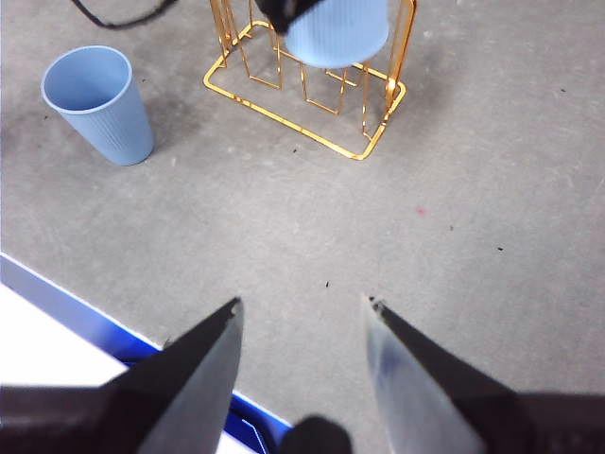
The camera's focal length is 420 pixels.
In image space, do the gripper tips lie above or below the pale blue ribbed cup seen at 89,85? Below.
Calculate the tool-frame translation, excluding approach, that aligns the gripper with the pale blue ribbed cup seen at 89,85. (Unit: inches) 9.1 inches left, then 1.8 inches up.
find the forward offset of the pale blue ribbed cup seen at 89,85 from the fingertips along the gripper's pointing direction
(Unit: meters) ~0.366 meters.
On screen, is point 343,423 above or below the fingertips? Below.
